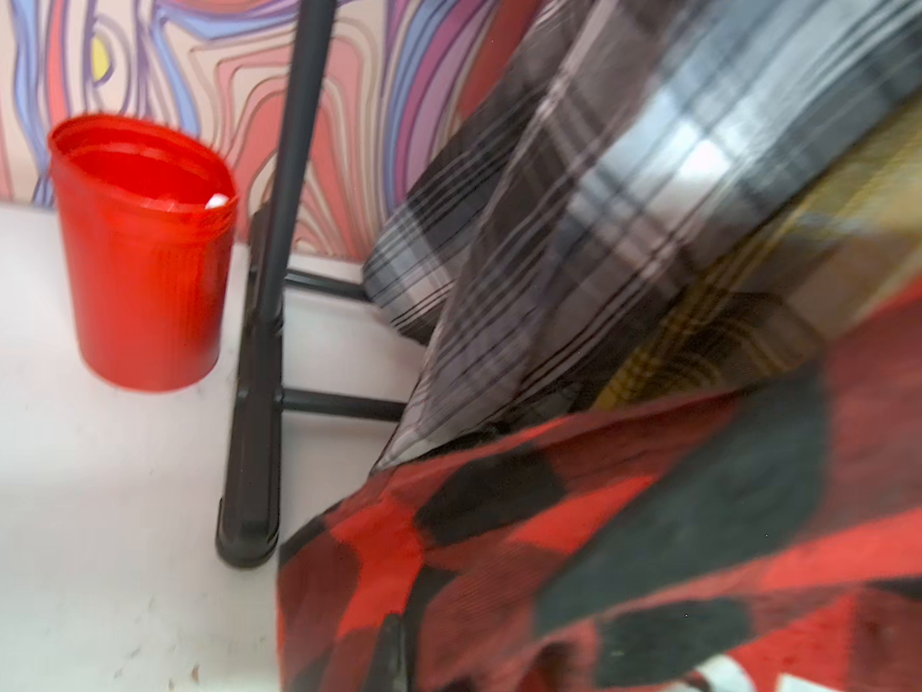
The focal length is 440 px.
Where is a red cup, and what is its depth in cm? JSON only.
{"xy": [136, 177], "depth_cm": 32.7}
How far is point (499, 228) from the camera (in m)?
0.228
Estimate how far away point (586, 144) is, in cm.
18.3
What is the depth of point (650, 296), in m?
0.192
